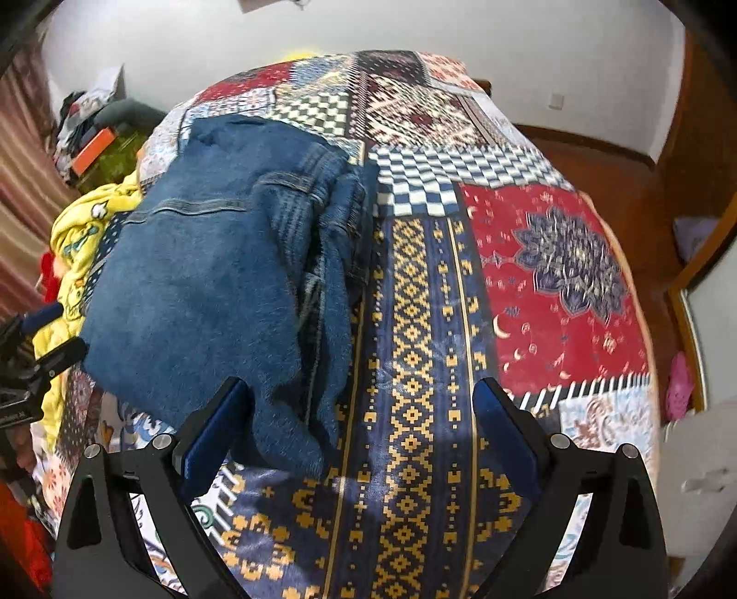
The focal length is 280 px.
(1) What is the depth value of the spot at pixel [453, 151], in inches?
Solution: 12.1 in
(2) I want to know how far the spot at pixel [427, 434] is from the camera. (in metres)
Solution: 0.145 m
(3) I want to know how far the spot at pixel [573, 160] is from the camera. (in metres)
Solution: 1.003 m
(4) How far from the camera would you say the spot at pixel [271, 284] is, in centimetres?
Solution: 13.6 cm
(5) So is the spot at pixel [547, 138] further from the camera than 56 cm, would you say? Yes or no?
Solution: Yes
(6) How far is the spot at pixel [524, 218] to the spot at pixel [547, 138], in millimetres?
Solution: 1506 mm
